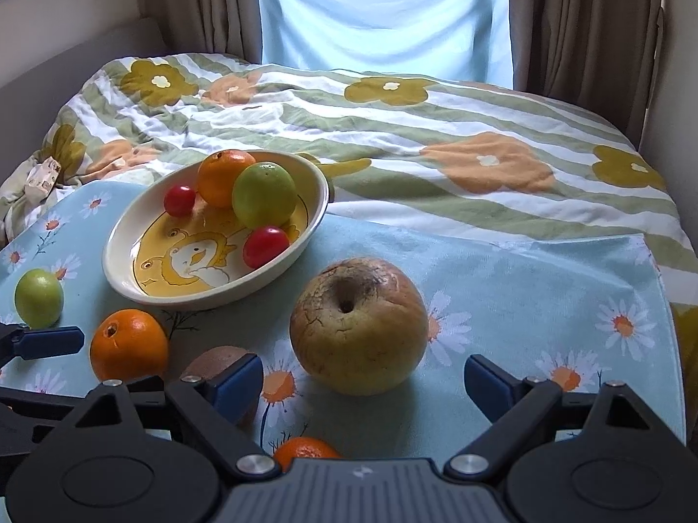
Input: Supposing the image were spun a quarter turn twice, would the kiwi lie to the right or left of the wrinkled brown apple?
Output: right
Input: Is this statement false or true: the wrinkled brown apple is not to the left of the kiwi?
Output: true
